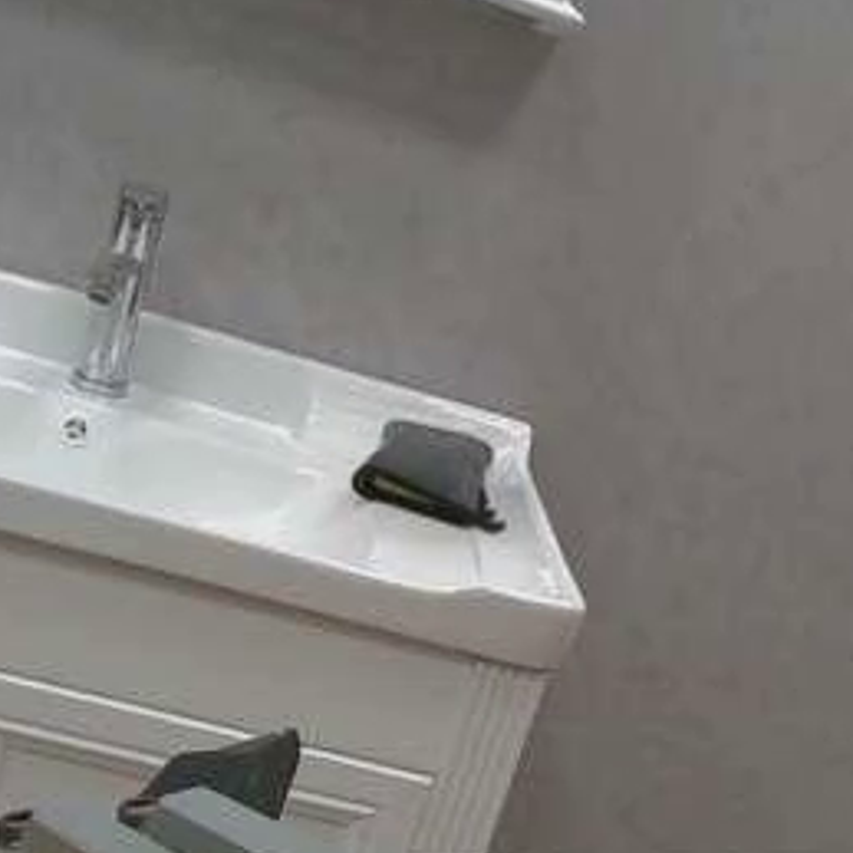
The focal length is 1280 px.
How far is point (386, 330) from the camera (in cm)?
124.0
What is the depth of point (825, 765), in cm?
140.7
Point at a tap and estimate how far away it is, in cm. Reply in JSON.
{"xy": [116, 278], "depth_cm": 110.5}
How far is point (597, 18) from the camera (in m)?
1.19
